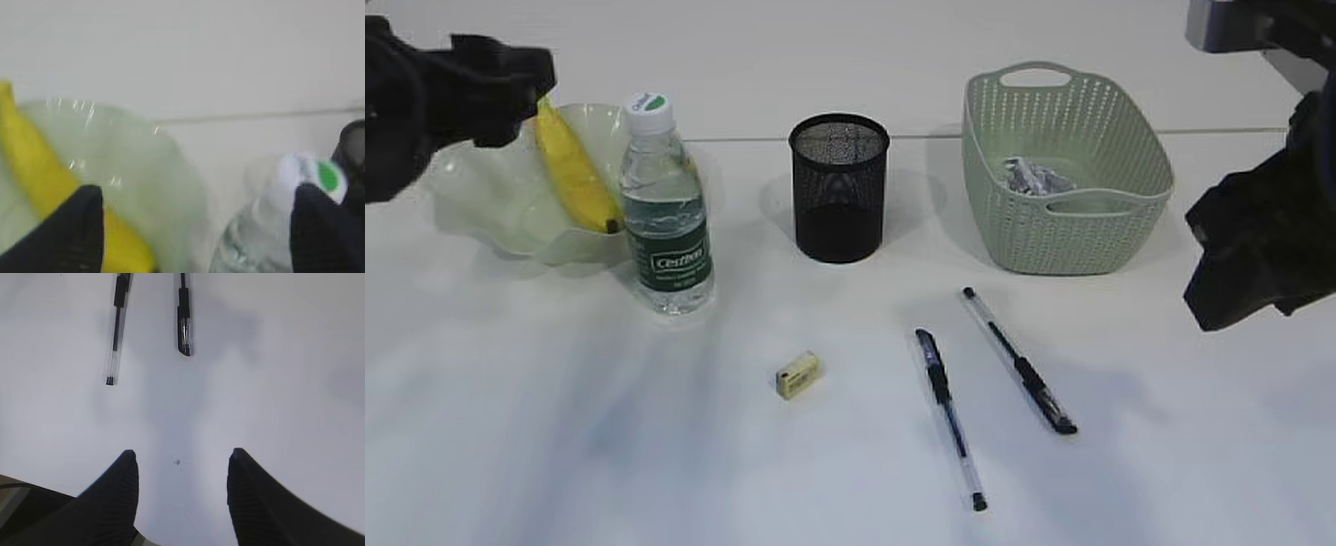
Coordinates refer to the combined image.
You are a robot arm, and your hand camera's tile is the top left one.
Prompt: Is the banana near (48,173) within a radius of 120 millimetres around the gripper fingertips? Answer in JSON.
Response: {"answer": false}

